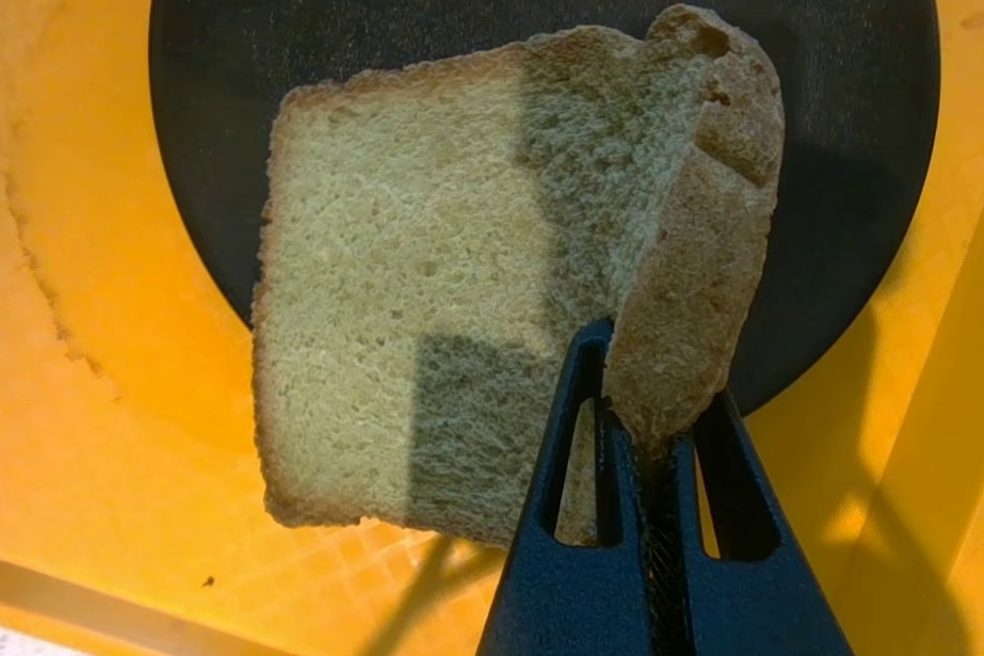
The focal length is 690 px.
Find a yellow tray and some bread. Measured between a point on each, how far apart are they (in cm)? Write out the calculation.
Yellow tray: at (80, 527), depth ≈ 20.0 cm
Bread: at (520, 188), depth ≈ 13.4 cm
Offset in the image plane ≈ 15.8 cm
Depth offset = 20.0 − 13.4 = 6.6 cm
Distance = √(offset in the image plane² + depth offset²) = √(15.8² + 6.6²) = 17.1 cm
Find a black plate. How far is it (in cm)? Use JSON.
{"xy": [241, 44], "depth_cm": 17.5}
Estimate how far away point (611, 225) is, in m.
0.124
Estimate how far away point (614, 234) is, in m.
0.123
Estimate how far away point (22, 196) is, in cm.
19.0
